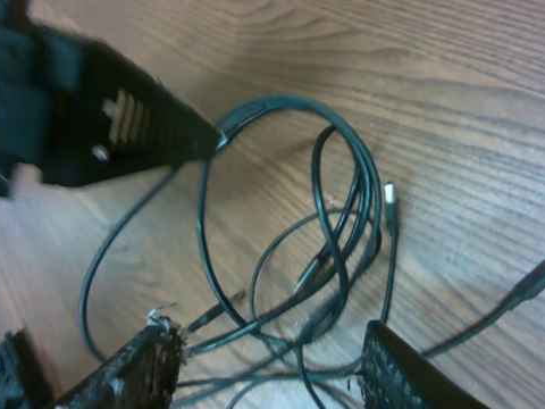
From where the picture was taken, point (199,117) is about 19.7 cm away.
Checking point (215,305) against point (85,34), the farther from the camera turns out to be point (85,34).
distance from point (359,267) to point (199,117) is roughly 14.9 cm
In this photo, of point (83,139) and point (359,267), the one closer to the camera is point (83,139).
Measured from the camera, point (53,59) is 13.8 cm away.
Measured point to point, point (215,305) and point (13,310) are 35.7 cm apart.
